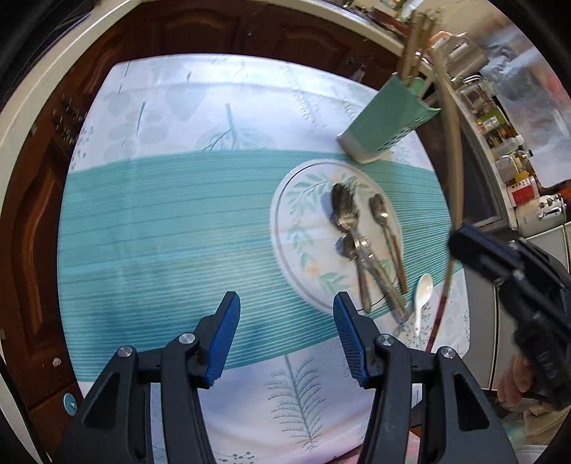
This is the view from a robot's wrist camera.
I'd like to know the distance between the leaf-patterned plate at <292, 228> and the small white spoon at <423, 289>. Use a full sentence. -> The straight-line distance between the leaf-patterned plate at <292, 228> and the small white spoon at <423, 289> is 9 inches.
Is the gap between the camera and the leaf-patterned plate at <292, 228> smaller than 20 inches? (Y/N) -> Y
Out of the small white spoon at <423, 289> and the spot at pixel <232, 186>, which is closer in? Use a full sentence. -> Looking at the small white spoon at <423, 289> and the spot at pixel <232, 186>, what sits nearer the lens is the spot at pixel <232, 186>.
